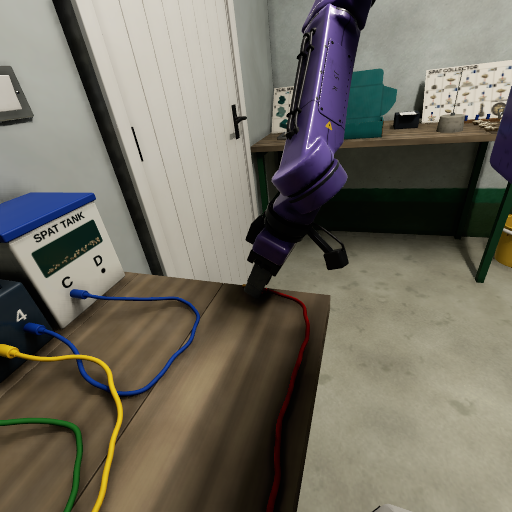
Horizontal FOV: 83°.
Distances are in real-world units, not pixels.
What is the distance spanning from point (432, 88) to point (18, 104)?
1978 millimetres

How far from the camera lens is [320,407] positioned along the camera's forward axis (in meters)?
1.176

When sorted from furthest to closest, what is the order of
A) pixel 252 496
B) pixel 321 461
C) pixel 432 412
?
pixel 432 412 → pixel 321 461 → pixel 252 496

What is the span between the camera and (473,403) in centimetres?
112.3

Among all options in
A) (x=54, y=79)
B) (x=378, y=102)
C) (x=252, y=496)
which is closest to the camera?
(x=252, y=496)

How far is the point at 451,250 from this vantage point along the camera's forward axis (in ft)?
6.629

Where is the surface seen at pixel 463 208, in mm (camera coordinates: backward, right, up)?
(-2013, 1450, 332)

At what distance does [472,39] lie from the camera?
1599 mm

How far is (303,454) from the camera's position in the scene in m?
0.290

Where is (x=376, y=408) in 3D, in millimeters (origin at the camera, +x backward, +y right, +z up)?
(-1148, 480, -607)

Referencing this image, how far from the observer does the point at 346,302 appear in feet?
5.542

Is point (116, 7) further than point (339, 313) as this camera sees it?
No

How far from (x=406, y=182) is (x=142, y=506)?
2305 mm

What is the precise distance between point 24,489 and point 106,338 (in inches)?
7.81

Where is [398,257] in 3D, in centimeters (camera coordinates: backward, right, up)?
(-202.0, 99.9, -1.1)

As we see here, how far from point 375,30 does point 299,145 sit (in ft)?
6.334

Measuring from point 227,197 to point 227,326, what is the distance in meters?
0.994

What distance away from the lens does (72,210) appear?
48.2 centimetres

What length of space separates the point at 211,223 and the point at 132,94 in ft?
1.858

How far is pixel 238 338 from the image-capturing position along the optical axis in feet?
1.401

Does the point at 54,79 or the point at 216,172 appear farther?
the point at 216,172

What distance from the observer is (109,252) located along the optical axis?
564 millimetres
